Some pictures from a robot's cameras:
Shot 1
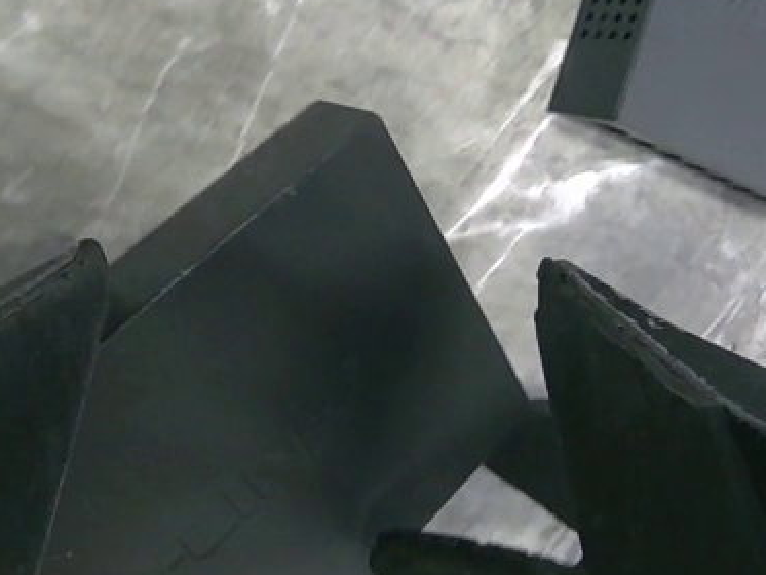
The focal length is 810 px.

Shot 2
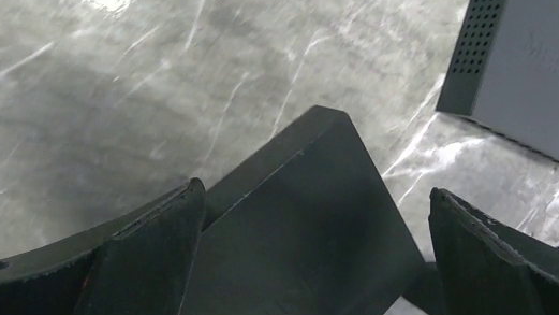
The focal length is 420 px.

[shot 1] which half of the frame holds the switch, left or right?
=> right
